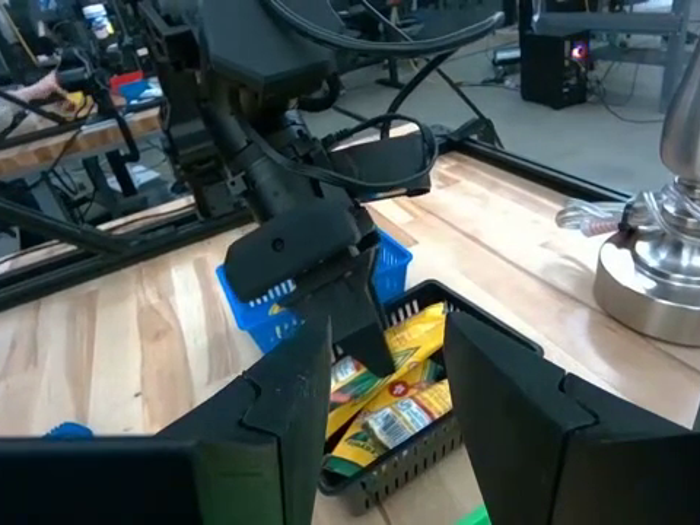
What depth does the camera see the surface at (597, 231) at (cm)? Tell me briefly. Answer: The distance between the lens and the surface at (597, 231) is 42.1 cm.
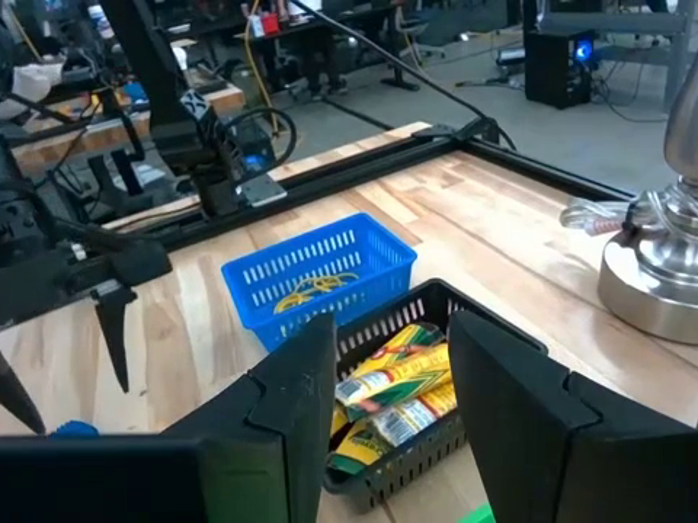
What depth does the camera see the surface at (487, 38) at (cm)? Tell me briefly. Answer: The distance between the lens and the surface at (487, 38) is 504.9 cm.
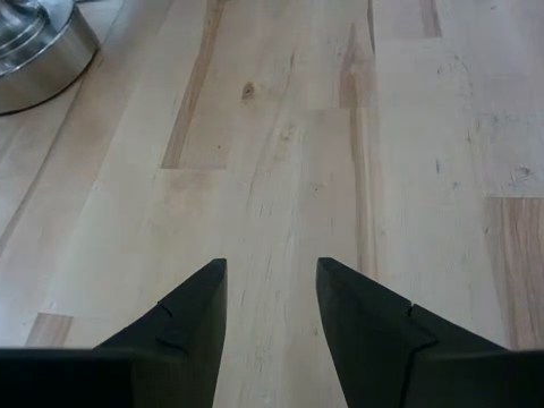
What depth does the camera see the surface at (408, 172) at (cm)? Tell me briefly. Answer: The distance between the lens and the surface at (408, 172) is 20.2 cm.
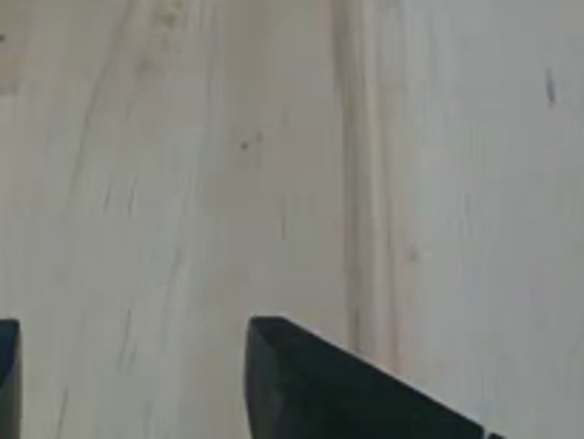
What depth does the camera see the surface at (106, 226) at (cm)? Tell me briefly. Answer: The distance between the lens and the surface at (106, 226) is 19.3 cm.
